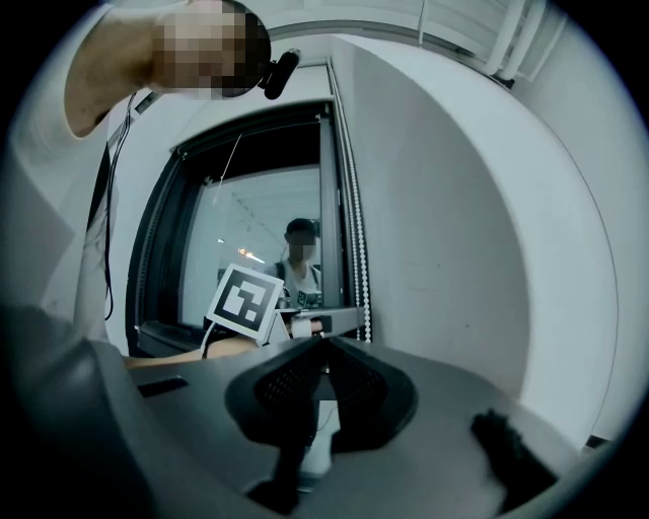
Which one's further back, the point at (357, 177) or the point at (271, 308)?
the point at (357, 177)

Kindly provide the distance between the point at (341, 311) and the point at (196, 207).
78.1 centimetres

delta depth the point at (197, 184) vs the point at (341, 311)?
36.8 centimetres

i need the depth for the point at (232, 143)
46.0 centimetres

